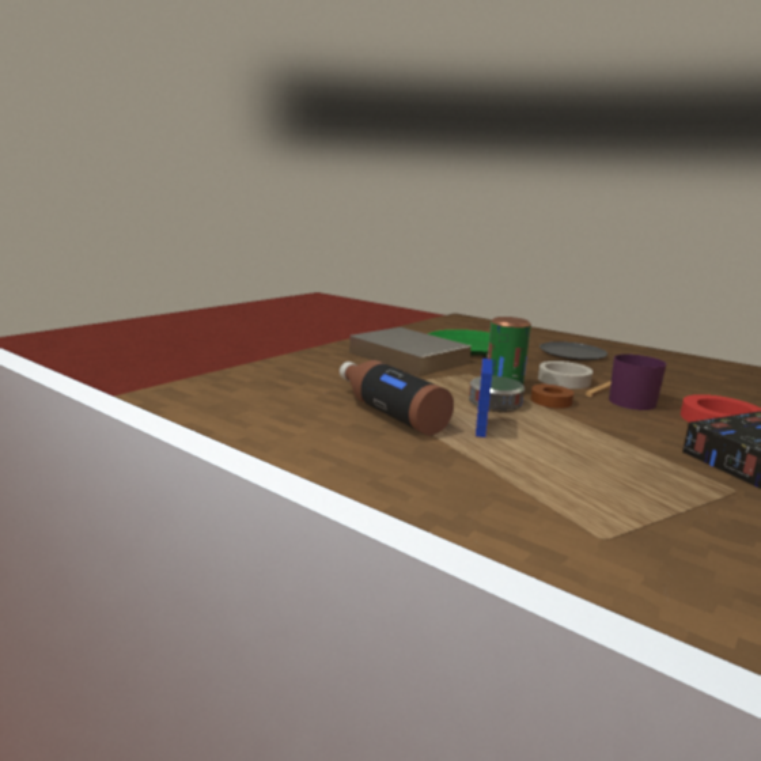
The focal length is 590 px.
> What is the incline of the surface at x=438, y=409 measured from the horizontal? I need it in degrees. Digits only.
90
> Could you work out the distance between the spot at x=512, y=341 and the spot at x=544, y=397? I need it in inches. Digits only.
4.0
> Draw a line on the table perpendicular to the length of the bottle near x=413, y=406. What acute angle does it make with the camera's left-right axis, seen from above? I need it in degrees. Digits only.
37
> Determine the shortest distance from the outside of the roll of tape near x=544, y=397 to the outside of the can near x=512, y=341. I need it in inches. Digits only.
0.8
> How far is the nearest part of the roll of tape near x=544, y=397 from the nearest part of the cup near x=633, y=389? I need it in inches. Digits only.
2.7
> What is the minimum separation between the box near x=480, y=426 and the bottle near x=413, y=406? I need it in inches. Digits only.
1.3
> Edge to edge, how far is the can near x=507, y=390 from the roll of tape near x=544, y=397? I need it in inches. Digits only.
1.0
